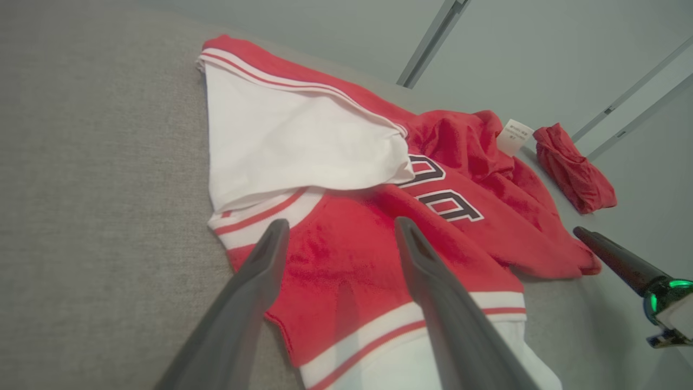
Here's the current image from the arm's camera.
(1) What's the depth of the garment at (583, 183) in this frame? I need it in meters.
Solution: 0.374 m.
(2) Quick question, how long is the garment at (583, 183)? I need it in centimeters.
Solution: 15.2 cm.
